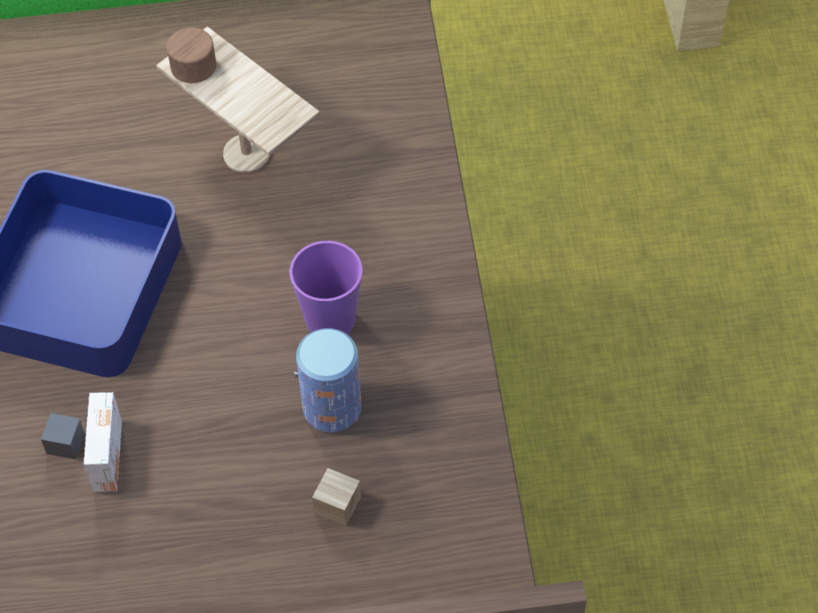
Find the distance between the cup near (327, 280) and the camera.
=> 2.06 m
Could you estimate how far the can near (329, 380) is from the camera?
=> 1.90 m
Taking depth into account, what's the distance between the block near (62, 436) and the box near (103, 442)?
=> 0.07 m
